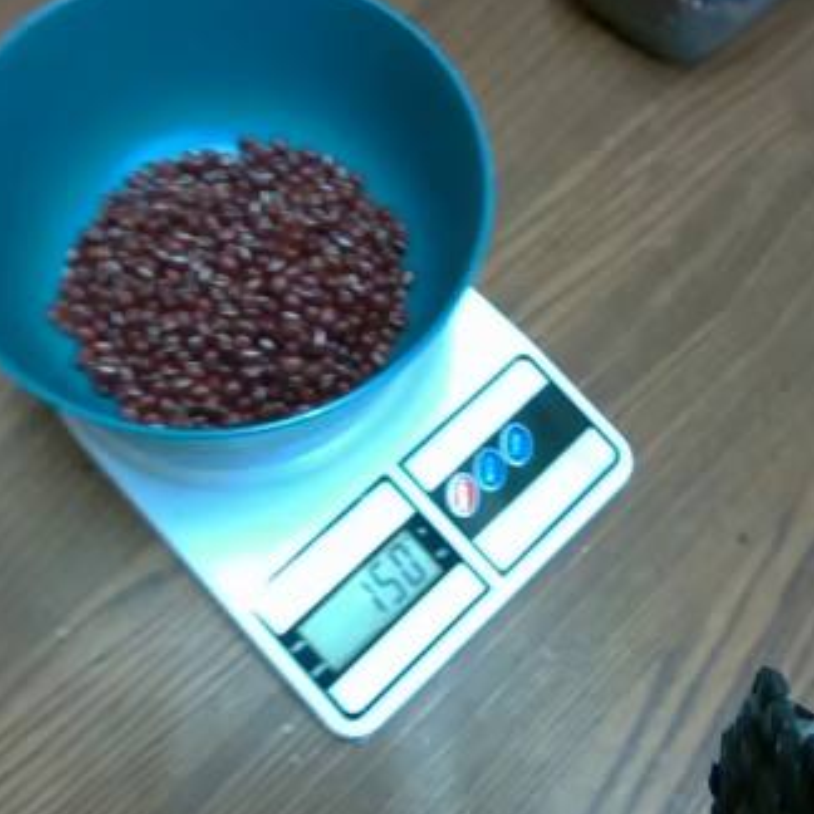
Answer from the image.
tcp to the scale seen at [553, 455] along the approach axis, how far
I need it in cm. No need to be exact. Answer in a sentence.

The forward distance from the fingertips along the approach axis to the scale seen at [553, 455] is 20 centimeters.

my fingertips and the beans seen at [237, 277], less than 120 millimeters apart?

no

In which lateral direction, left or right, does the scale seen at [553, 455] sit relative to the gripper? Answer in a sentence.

From the hand's current position, the scale seen at [553, 455] is to the right.

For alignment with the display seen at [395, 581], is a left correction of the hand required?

no

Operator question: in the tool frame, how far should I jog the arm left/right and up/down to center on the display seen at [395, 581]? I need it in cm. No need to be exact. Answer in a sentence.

To line the gripper up with the display seen at [395, 581] in its own frame, it should move 2 centimeters right and 10 centimeters down.

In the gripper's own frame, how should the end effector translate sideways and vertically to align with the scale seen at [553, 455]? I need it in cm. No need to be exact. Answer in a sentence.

The alignment correction needed for the scale seen at [553, 455] in the end effector's frame is 8 centimeters right and 7 centimeters down.

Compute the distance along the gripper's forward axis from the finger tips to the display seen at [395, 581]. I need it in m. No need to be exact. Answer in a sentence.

Along the tool axis, the display seen at [395, 581] sits beyond the tool tip by 0.17 meters.

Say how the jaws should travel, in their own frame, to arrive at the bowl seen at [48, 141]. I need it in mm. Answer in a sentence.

In gripper coordinates, the offset from the fingertips to the bowl seen at [48, 141] is 105 millimeters left, 43 millimeters up and 227 millimeters forward.

